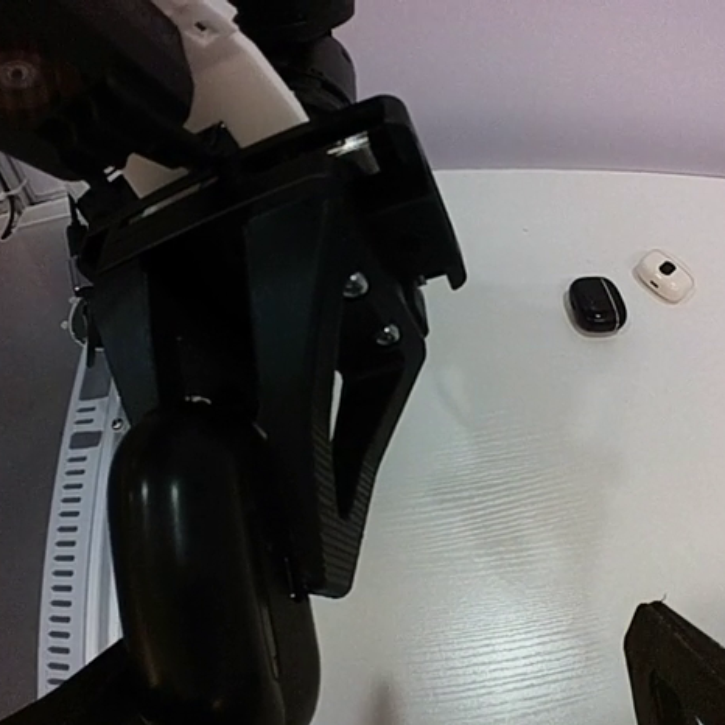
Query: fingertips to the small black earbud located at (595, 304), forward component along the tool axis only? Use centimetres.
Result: The small black earbud located at (595, 304) is 33.6 cm ahead.
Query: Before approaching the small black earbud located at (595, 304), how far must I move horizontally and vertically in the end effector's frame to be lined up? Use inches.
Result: The alignment correction needed for the small black earbud located at (595, 304) in the gripper frame is 6.2 in right and 1.4 in down.
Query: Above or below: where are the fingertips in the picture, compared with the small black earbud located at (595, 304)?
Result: The fingertips appear below the small black earbud located at (595, 304) in the picture.
